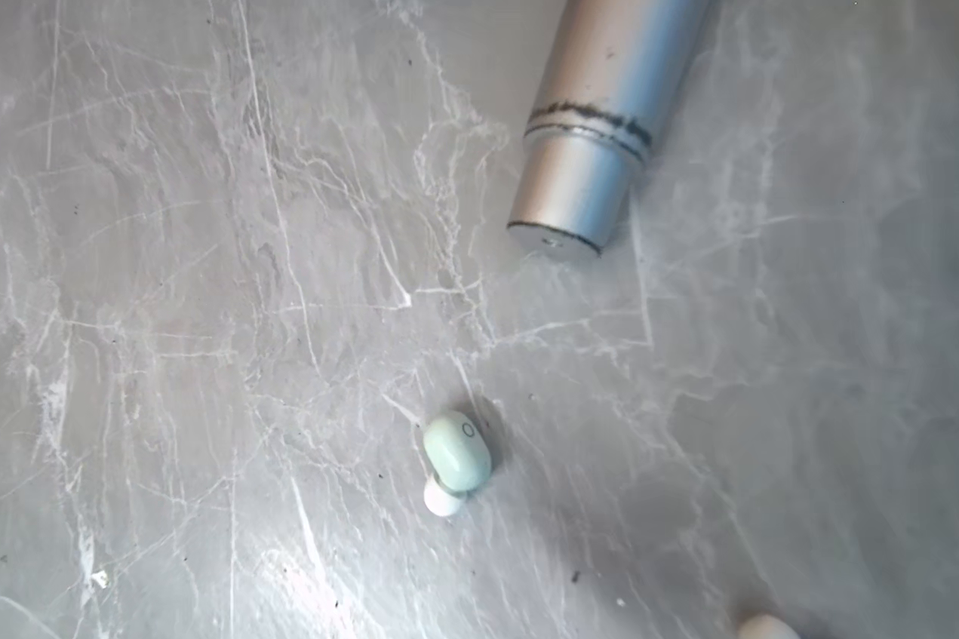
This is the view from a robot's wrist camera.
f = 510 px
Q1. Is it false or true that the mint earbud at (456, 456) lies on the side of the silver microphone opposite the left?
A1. False.

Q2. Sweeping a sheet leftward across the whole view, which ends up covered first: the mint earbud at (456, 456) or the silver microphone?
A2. The silver microphone.

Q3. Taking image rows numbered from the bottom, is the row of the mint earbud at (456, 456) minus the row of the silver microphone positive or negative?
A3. Negative.

